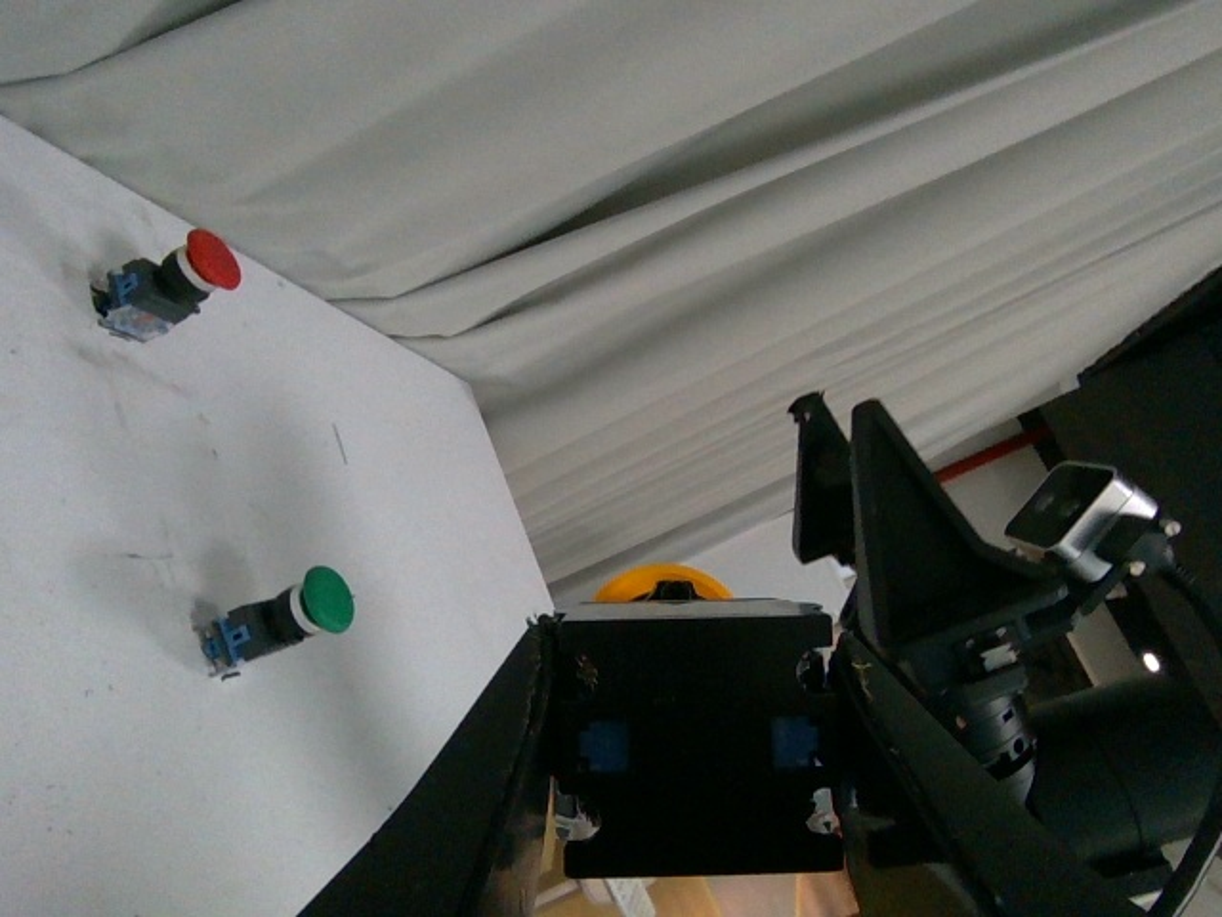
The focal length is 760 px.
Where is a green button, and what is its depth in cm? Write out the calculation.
Location: (329, 606)
Endpoints: (328, 568), (328, 631)
Apparent size = 631 - 568 = 63 px
Physical size: about 3.4 cm
Distance from the camera = focal length * physical size / apparent size = 760 * 3.4 / 63 = 41.0 cm
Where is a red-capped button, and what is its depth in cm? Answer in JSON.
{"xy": [210, 256], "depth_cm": 43.8}
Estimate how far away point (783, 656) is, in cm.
8.8
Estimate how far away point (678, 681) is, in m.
0.087
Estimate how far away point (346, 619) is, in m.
0.416
